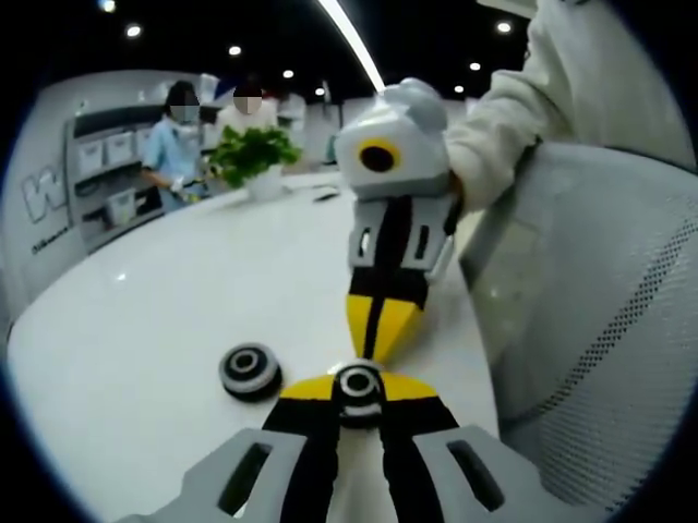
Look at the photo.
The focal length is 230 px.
estimated depth of the spot at (347, 244) - 361 mm
camera distance the spot at (474, 178) minus the spot at (370, 446) - 105 mm
straight-line distance the spot at (460, 306) to the spot at (474, 178) - 133 mm
